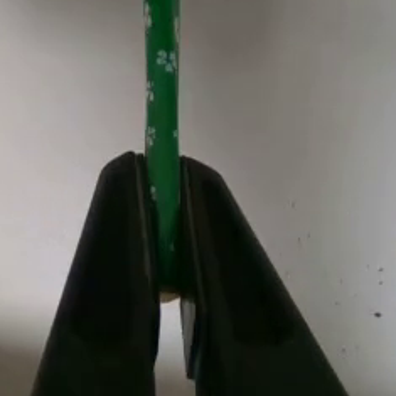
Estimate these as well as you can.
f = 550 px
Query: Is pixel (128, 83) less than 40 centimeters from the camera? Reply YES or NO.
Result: YES
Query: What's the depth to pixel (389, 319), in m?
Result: Approximately 0.241 meters.
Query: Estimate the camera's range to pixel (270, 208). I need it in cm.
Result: That's 22.7 centimeters.
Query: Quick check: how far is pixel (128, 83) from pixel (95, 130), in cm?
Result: Just about 2.3 centimeters.
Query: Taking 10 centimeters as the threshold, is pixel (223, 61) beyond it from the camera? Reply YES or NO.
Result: YES
